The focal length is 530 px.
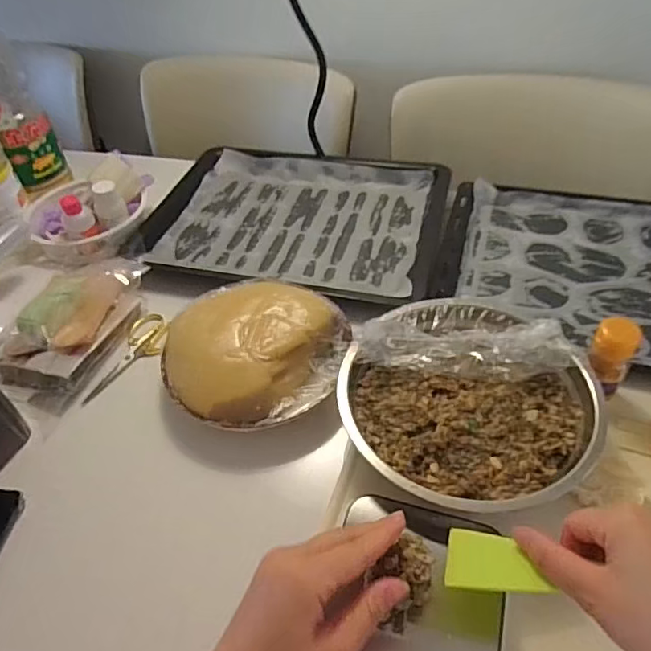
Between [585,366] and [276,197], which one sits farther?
[276,197]

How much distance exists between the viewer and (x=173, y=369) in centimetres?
51.2

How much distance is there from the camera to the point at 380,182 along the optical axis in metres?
0.798

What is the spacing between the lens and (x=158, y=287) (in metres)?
0.644

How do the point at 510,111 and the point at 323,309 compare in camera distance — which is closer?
the point at 323,309

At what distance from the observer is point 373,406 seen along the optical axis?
465 millimetres

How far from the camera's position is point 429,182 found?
2.517 feet

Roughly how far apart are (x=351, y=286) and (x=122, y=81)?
756 millimetres

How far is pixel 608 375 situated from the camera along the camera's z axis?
1.621 ft

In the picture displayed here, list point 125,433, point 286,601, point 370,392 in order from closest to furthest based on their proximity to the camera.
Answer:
point 286,601 < point 370,392 < point 125,433

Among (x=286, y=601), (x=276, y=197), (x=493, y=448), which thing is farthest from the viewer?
(x=276, y=197)

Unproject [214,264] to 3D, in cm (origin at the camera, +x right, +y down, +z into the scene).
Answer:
(-14.3, -7.8, 68.1)

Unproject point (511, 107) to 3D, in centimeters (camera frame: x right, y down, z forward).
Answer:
(29.7, -34.8, 84.8)

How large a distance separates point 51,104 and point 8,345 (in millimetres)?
734

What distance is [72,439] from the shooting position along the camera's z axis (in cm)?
52.0

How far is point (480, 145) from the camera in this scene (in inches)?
35.02

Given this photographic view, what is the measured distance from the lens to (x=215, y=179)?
0.813 m

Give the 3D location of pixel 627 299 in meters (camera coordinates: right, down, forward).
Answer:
(0.343, -0.030, 0.605)

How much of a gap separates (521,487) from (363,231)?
411mm

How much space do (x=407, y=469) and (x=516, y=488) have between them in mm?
83

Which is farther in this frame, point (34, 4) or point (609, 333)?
point (34, 4)

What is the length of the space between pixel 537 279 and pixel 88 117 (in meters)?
0.902
